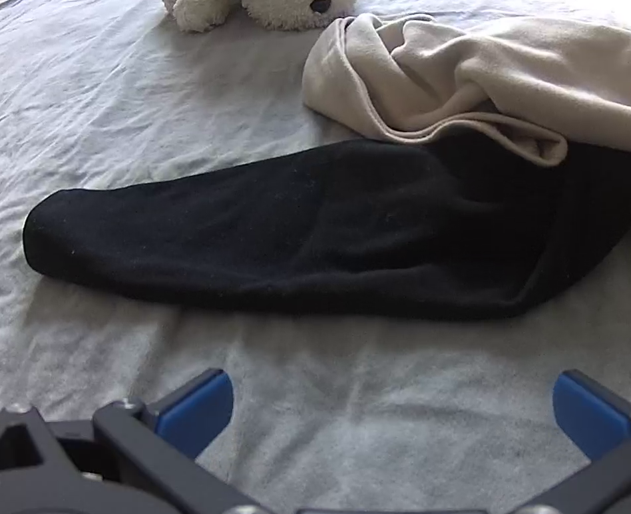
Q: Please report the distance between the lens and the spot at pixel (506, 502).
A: 6.0 inches
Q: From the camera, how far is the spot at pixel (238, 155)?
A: 12.3 inches
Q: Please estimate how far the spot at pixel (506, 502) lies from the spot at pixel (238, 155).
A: 9.8 inches
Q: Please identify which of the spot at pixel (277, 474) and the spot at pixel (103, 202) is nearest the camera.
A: the spot at pixel (277, 474)
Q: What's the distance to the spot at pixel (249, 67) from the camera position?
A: 16.1 inches
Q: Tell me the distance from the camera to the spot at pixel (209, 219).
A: 10.6 inches
